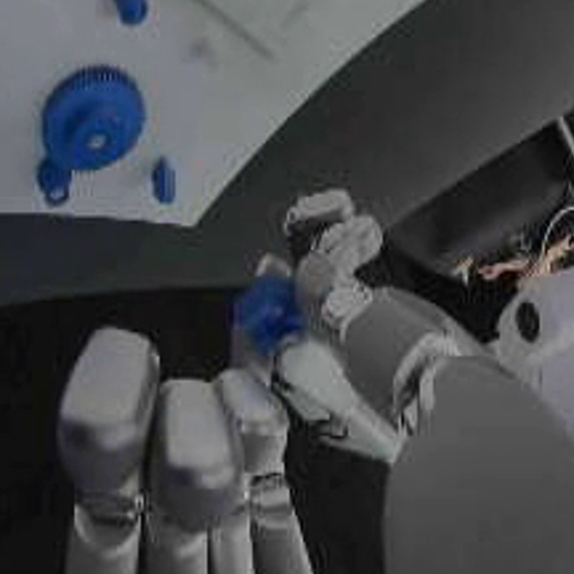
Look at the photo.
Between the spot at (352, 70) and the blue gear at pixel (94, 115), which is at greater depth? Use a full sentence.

Comparing the spot at (352, 70) with the blue gear at pixel (94, 115), the object at greater depth is the spot at (352, 70).

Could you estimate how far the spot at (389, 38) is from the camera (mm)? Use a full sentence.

The camera sees the spot at (389, 38) at a depth of 267 mm.

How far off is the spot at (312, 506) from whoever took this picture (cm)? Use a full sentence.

The z-distance from the camera to the spot at (312, 506) is 91.6 cm.

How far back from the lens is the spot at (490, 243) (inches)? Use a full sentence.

From where the picture was taken, the spot at (490, 243) is about 51.4 in away.

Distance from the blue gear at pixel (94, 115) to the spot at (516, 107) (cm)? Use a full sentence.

Going straight from the spot at (516, 107) to the blue gear at pixel (94, 115) covers 51.4 cm.

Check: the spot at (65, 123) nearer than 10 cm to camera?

nope

